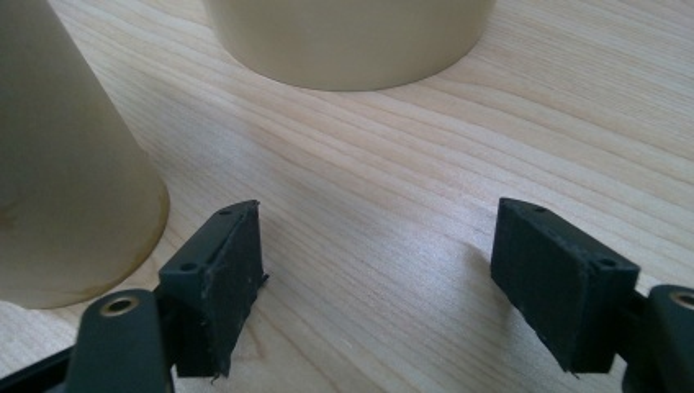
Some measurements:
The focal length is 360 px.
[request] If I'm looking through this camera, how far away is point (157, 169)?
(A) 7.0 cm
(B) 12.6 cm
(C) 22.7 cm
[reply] (B)
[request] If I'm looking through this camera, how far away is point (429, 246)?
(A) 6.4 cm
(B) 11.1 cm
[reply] (B)
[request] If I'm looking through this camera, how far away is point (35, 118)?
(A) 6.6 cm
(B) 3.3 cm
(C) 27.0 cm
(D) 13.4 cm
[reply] (A)
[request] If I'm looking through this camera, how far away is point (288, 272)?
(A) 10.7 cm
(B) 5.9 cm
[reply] (A)
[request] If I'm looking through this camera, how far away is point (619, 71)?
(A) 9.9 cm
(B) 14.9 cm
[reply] (B)
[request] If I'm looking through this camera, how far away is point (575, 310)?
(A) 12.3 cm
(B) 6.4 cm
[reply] (B)
